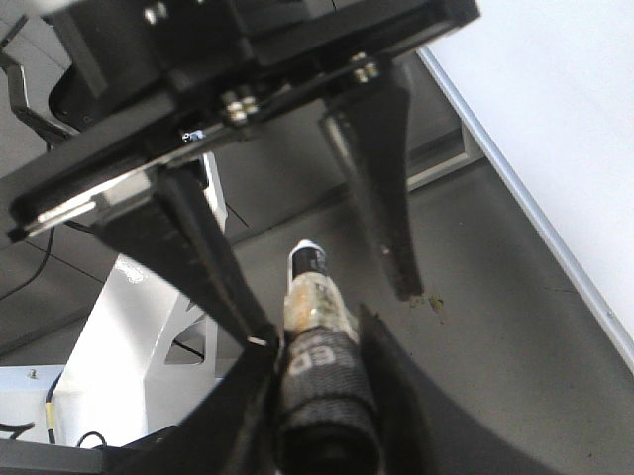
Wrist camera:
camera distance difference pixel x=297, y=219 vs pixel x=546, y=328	32 centimetres
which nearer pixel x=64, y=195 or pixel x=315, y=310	Pixel x=315, y=310
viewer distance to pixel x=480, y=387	100 centimetres
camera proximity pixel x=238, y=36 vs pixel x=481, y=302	Pixel x=238, y=36
